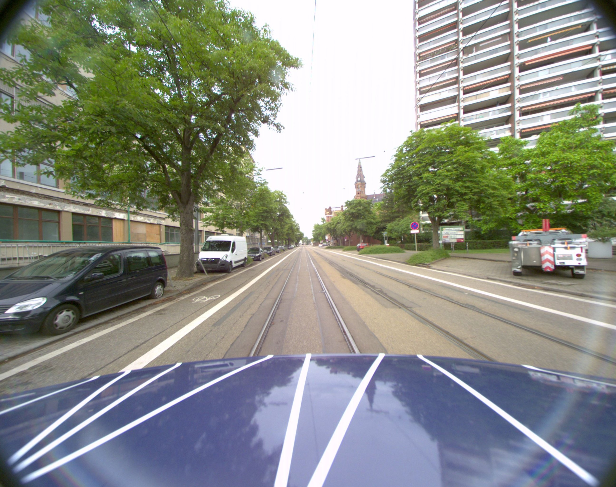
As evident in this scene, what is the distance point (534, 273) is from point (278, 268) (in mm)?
13820

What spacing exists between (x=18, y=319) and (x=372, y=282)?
9.51 meters

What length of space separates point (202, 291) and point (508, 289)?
1119 cm

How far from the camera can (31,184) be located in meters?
14.9

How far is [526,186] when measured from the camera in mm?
20191

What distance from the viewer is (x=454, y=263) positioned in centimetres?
1472

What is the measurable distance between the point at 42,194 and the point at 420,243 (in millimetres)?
40973

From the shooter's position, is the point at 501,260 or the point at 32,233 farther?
the point at 32,233

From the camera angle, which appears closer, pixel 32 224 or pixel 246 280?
pixel 246 280

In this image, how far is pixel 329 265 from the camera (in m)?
15.9

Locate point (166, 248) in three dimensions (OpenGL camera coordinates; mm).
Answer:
(-19351, -395, -29344)

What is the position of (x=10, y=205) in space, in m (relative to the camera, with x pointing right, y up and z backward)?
(-19.30, 2.59, -13.96)

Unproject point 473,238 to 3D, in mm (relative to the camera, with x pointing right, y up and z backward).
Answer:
(21417, 960, -28291)

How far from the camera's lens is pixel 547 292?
709 cm

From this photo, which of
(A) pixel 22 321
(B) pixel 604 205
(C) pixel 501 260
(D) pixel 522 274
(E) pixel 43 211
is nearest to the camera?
(A) pixel 22 321

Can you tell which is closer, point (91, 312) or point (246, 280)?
point (91, 312)

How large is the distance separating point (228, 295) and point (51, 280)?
4353mm

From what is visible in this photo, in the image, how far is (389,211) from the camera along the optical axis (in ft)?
135

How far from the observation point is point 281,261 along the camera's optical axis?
21.9 metres

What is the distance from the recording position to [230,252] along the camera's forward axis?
1391 cm

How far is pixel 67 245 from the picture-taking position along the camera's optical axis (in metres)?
17.1

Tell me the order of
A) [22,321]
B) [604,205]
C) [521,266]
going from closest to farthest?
[22,321]
[521,266]
[604,205]

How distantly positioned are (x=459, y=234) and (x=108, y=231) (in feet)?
128
